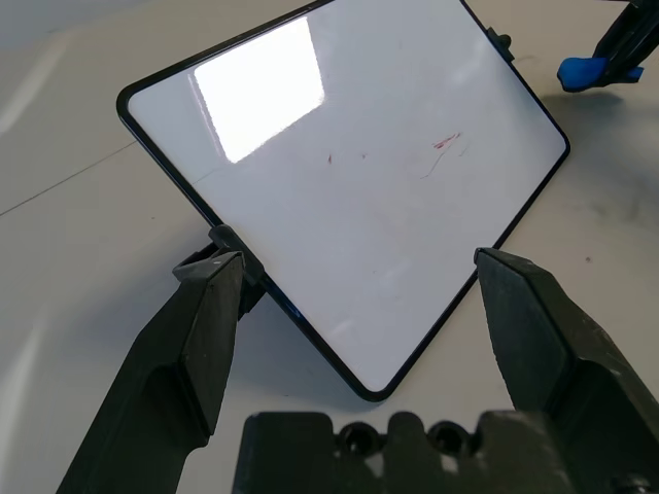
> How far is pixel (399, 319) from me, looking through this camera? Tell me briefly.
From the viewpoint of this photo, pixel (399, 319) is 23.0 cm away.
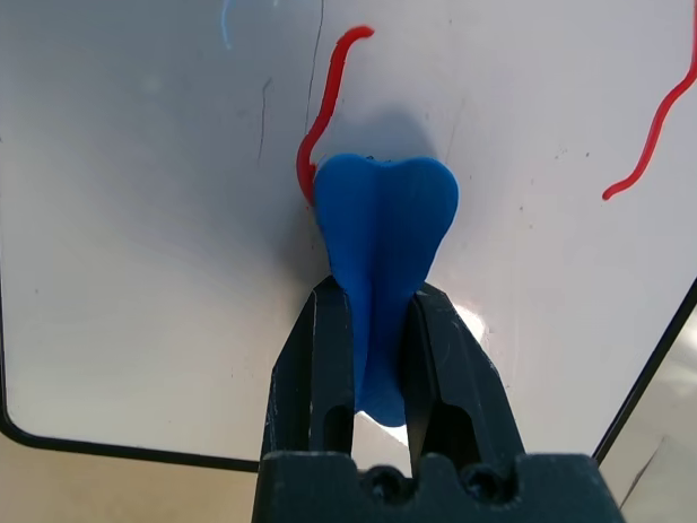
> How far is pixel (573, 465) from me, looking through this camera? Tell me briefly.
From the viewpoint of this photo, pixel (573, 465) is 6.4 cm away.
